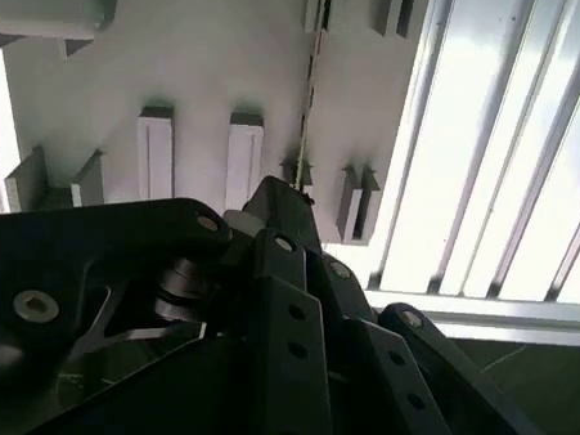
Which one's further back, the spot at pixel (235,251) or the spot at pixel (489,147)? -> the spot at pixel (489,147)
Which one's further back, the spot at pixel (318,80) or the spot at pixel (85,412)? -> the spot at pixel (318,80)
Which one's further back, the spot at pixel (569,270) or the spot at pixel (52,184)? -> the spot at pixel (569,270)
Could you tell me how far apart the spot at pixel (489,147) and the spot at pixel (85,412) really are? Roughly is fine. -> approx. 28 cm
